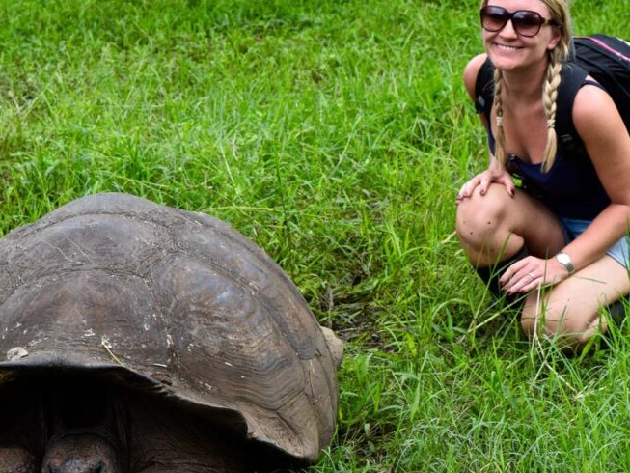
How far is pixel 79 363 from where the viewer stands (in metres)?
2.23

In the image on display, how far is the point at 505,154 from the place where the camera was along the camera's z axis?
3.22 m

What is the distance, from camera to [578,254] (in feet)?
10.1

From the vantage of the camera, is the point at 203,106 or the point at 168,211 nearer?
the point at 168,211

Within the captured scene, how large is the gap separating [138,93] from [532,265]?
2.46 m

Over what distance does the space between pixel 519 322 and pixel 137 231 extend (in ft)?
3.97

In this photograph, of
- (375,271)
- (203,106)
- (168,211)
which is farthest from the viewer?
(203,106)

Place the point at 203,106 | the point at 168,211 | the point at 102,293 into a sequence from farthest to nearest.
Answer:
the point at 203,106 → the point at 168,211 → the point at 102,293

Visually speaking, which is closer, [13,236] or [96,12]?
[13,236]

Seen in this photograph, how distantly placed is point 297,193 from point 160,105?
1.04 meters

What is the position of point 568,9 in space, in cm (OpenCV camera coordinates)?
(65, -58, 284)

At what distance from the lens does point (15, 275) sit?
8.35 feet

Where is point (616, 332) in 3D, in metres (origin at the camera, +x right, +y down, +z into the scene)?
(0.80, 0.25, 2.94)

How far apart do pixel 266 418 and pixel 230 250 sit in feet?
1.57

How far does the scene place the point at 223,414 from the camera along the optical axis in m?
2.35

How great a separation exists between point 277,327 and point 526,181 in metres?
1.01

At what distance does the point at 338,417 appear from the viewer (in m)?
2.91

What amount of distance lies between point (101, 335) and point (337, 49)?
11.8 ft

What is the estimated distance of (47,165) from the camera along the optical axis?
13.5ft

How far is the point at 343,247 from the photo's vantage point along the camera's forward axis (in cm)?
383

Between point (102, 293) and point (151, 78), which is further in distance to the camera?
point (151, 78)

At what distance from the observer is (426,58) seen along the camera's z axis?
557 centimetres

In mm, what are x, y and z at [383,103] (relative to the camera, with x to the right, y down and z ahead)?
(292, -565, 4722)
